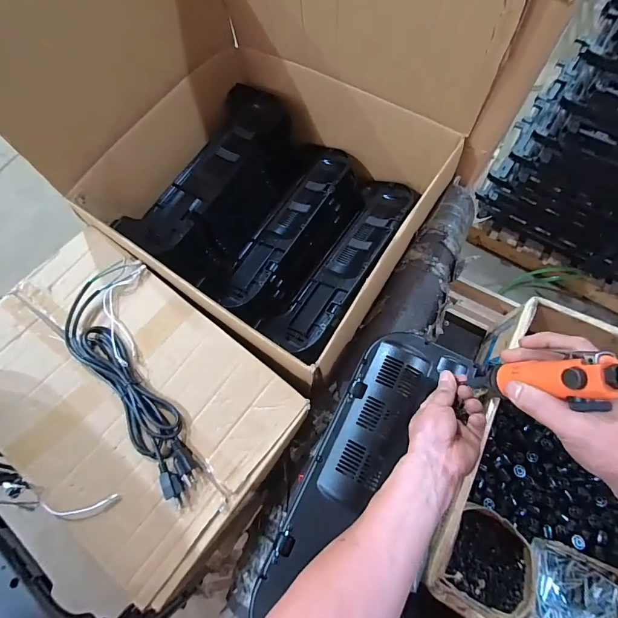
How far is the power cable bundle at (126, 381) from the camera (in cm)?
56.3
